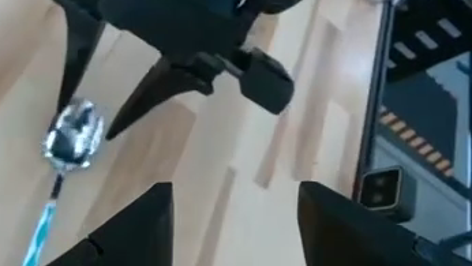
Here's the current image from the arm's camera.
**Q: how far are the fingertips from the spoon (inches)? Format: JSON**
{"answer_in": 8.8}

